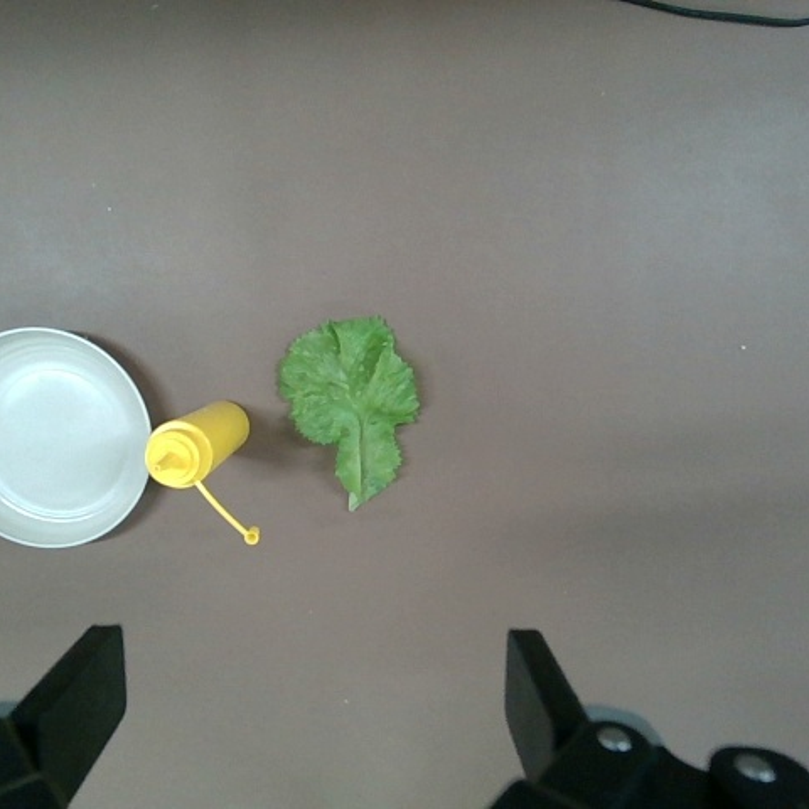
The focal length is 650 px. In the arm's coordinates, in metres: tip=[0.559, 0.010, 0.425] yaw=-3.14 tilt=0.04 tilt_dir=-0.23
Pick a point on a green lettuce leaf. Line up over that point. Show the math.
Green lettuce leaf: at (348, 386)
Going straight down, the gripper lands at: (367, 425)
Offset right in the picture ≈ -0.017 m
Offset up in the picture ≈ 0.035 m
Picture right, in the arm's axes = (cos(yaw), sin(yaw)) = (cos(-3.14), sin(-3.14)) = (-1.000, -0.002)
Picture up, in the arm's axes = (-sin(yaw), cos(yaw)) = (0.002, -1.000)
Move = offset right * picture right + offset up * picture up = -0.017 * (-1.000, -0.002) + 0.035 * (0.002, -1.000) = (0.017, -0.035) m
Goal = tip + move = (0.559, 0.010) + (0.017, -0.035) = (0.576, -0.025) m
Distance to move = sqrt(0.017^2 + (-0.035)^2) = 0.039 m
Lined up already (within 0.02 m)? 0.039 >= 0.02, so no
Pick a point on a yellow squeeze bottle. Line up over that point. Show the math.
Yellow squeeze bottle: at (189, 445)
Going straight down, the gripper lands at: (367, 425)
Offset right in the picture ≈ -0.118 m
Offset up in the picture ≈ 0.005 m, after correcting for the viewing angle (in raw pixels, the point is below the landing spot)
Picture right, in the arm's axes = (cos(yaw), sin(yaw)) = (cos(-3.14), sin(-3.14)) = (-1.000, -0.002)
Picture up, in the arm's axes = (-sin(yaw), cos(yaw)) = (0.002, -1.000)
Move = offset right * picture right + offset up * picture up = -0.118 * (-1.000, -0.002) + 0.005 * (0.002, -1.000) = (0.118, -0.005) m
Goal = tip + move = (0.559, 0.010) + (0.118, -0.005) = (0.677, 0.005) m
Distance to move = sqrt(0.118^2 + (-0.005)^2) = 0.118 m
Lined up already (within 0.02 m)? 0.118 >= 0.02, so no
